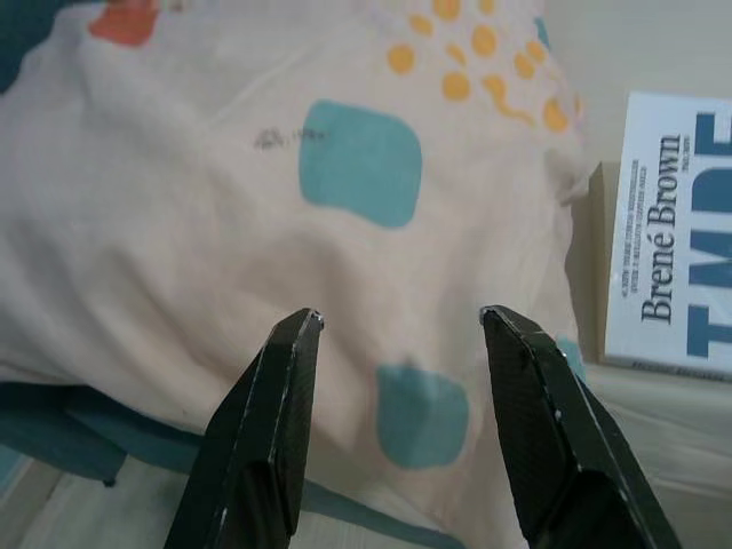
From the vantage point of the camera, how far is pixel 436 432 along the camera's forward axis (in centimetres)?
15.8

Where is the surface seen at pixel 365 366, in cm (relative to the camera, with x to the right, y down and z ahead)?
(-0.4, 3.2, 16.0)

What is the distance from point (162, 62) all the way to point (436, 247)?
0.465ft

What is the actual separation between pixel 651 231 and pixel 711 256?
2.9cm

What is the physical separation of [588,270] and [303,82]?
176 millimetres

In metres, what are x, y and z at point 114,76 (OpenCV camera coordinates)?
(-0.111, -0.083, 0.199)

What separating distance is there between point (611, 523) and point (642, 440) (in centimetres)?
19.6

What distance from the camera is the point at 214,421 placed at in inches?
2.97

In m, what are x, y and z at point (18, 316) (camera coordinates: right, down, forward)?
(-0.157, 0.020, 0.205)

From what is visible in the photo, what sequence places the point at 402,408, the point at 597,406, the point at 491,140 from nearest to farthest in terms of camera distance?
the point at 597,406
the point at 402,408
the point at 491,140

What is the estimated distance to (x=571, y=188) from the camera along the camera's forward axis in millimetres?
205

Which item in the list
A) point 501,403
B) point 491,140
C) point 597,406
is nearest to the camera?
point 597,406

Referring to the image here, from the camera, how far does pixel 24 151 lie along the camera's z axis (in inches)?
7.96

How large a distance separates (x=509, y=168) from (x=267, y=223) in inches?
3.76

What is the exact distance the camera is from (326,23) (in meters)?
0.208

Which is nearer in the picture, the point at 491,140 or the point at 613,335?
the point at 491,140

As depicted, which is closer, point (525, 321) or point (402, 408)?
point (525, 321)

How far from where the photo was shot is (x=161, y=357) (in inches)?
7.30

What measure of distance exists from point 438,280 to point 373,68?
96mm

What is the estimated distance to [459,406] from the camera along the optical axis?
155mm

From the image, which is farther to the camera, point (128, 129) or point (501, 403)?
point (128, 129)

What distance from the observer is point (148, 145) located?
180 millimetres

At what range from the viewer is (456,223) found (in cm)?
17.1
